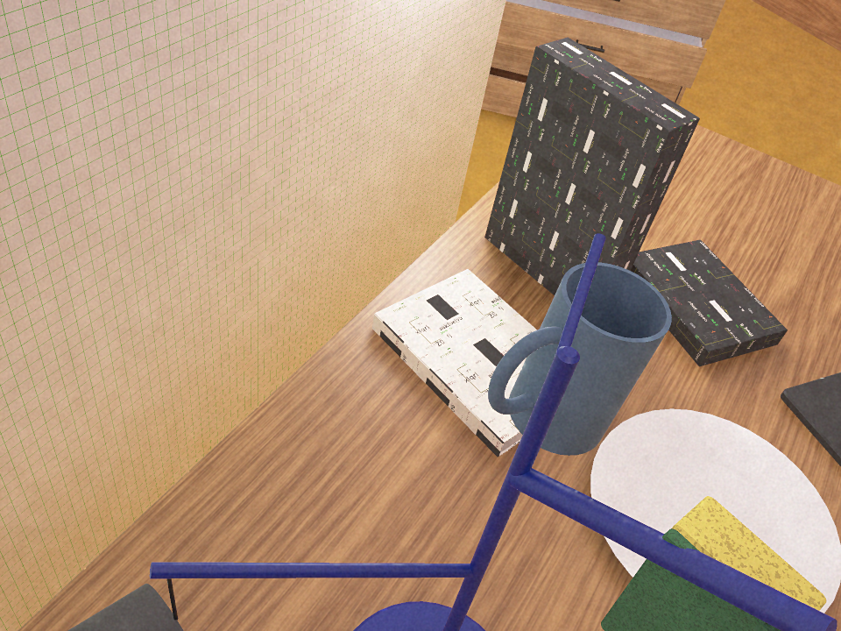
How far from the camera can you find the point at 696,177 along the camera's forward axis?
1.235m

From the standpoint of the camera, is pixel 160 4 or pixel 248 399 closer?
pixel 160 4

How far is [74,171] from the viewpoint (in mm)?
743

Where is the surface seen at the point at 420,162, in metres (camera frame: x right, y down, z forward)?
(-0.001, -0.283, 1.452)

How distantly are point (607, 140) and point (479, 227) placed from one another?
26.9 cm

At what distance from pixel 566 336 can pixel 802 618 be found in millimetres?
154

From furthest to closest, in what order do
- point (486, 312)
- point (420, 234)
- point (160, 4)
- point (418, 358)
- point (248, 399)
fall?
point (420, 234), point (248, 399), point (486, 312), point (418, 358), point (160, 4)

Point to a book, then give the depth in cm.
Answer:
[459,349], 86.6 cm

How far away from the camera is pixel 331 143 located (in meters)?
1.136

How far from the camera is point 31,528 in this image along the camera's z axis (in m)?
0.959

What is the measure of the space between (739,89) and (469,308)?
2948 millimetres

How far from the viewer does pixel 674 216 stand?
3.778 feet

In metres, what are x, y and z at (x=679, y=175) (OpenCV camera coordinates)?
(0.407, -0.220, 1.231)

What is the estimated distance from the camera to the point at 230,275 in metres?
1.074

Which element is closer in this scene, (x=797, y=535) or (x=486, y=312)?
(x=797, y=535)

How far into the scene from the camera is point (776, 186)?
125.2 centimetres

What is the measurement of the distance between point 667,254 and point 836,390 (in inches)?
10.25

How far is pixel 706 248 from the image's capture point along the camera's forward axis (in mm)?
1059
